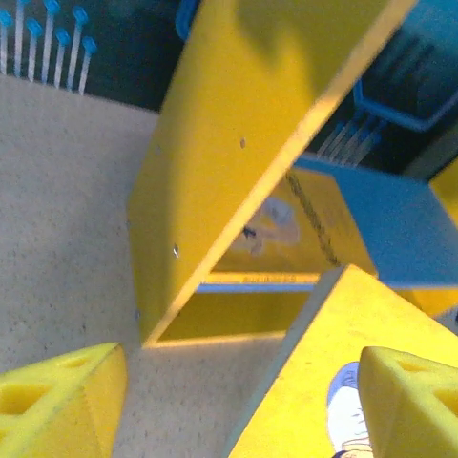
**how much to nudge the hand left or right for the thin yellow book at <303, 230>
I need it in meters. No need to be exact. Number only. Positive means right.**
0.06

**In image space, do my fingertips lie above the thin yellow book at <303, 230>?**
no

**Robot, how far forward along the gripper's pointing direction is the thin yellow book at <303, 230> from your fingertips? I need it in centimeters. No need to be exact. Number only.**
28

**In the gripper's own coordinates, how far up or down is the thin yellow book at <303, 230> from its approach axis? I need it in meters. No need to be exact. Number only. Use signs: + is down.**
0.11

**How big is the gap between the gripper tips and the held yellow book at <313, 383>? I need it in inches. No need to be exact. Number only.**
5

